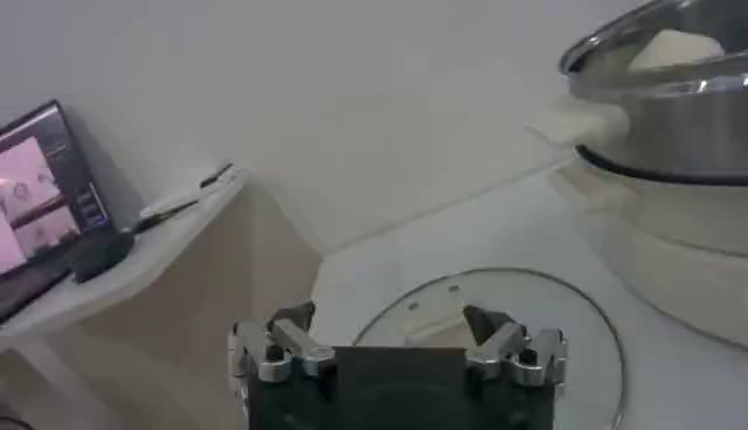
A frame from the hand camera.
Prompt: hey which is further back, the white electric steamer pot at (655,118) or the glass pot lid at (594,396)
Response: the glass pot lid

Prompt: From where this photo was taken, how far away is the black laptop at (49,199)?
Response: 0.66 m

